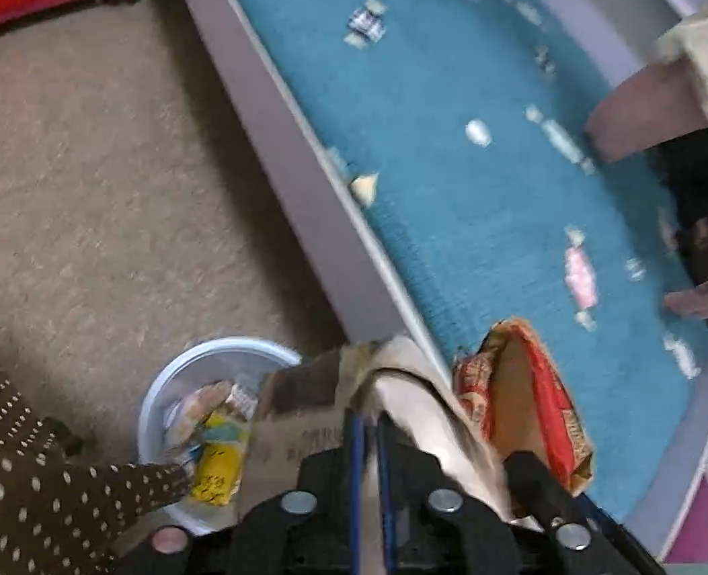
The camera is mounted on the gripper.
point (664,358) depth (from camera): 0.61 m.
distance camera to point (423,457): 0.09 m.
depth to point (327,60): 0.48 m.
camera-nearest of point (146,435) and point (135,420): Point (146,435).
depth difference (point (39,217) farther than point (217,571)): 0.58 m.
